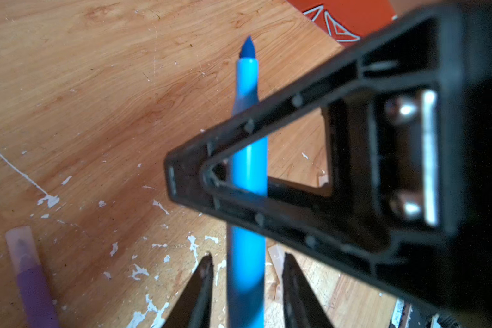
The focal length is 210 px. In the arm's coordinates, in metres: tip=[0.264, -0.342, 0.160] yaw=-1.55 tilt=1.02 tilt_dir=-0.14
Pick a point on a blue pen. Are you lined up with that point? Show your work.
Blue pen: at (245, 83)
Going straight down, the gripper lands at: (242, 268)
Offset right in the picture: about -0.010 m
Offset up in the picture: about 0.061 m
Picture right, in the arm's axes = (cos(yaw), sin(yaw)) = (cos(-1.55), sin(-1.55)) = (0.021, -1.000)
Picture up, in the arm's axes = (-sin(yaw), cos(yaw)) = (1.000, 0.021)
Move = offset right * picture right + offset up * picture up = -0.010 * (0.021, -1.000) + 0.061 * (1.000, 0.021) = (0.061, 0.011) m
Goal = tip + move = (0.264, -0.342) + (0.061, 0.011) = (0.325, -0.331) m
Length of the move = sqrt(0.061^2 + 0.011^2) = 0.062 m
Lined up (within 0.02 m)? 0.062 >= 0.02, so no
